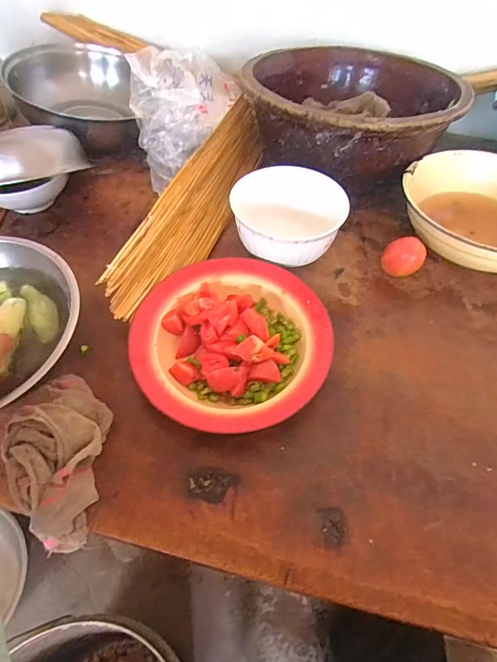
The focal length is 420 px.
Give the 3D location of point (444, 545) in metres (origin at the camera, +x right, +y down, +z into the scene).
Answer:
(0.182, 0.200, 0.390)

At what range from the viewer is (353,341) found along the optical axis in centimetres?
51.8

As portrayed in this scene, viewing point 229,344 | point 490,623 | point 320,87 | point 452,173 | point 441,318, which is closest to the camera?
point 490,623

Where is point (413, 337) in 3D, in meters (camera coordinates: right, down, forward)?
(0.205, 0.008, 0.520)

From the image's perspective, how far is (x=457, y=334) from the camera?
0.518 metres

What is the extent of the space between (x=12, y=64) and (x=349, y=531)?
849mm

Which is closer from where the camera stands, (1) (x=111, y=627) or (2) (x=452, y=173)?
(1) (x=111, y=627)

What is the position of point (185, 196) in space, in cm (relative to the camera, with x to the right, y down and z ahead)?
(-8.9, -18.9, 58.6)

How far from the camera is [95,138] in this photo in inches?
28.32

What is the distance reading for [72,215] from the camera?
25.54 inches

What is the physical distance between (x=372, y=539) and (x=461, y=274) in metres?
0.377

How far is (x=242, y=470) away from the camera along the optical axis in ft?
1.419

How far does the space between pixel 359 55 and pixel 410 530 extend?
31.55 inches

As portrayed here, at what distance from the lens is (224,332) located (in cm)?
48.5

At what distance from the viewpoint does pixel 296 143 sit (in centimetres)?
62.9

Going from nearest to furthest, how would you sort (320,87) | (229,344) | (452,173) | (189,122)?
(229,344)
(189,122)
(452,173)
(320,87)

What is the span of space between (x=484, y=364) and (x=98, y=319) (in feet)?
1.562

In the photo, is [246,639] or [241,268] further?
[246,639]

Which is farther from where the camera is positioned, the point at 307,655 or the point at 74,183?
the point at 307,655

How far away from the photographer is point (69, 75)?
0.751 metres

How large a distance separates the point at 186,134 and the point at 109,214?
17.1 centimetres

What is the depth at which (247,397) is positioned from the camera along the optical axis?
0.463 m

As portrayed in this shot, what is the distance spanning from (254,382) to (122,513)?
0.187m
